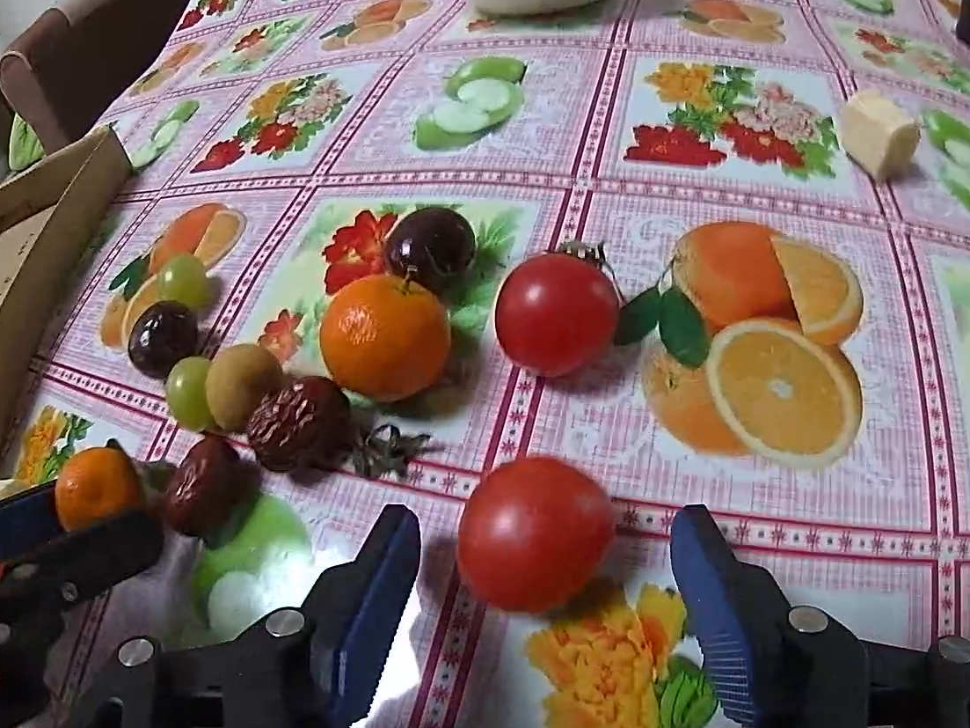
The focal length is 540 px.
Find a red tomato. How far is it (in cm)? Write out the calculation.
Position in the image: (536, 526)
Edge pixels: (496, 607), (567, 463)
Size in pixels = sqrt((567 - 496)^2 + (607 - 463)^2) = 161 px
Actual size ≈ 3.4 cm
Distance from the camera = focal length * actual size / size in pixels = 540 * 3.4 / 161 = 11.4 cm
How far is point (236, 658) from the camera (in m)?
0.063
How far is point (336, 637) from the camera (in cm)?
7.1
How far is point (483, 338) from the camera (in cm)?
16.3
